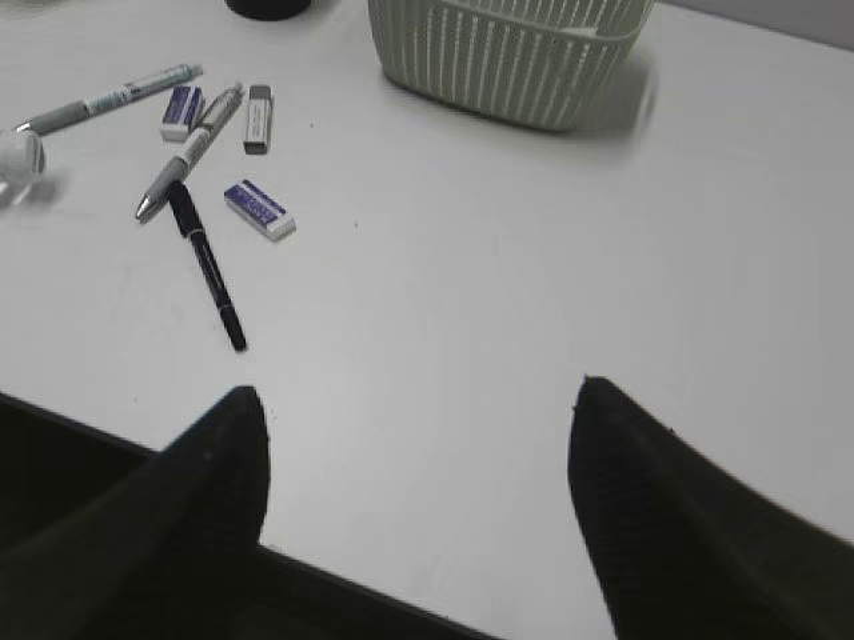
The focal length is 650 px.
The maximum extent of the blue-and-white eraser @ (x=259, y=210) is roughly 49 millimetres.
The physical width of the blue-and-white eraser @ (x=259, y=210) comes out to 22 millimetres.
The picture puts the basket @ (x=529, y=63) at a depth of 449 millimetres.
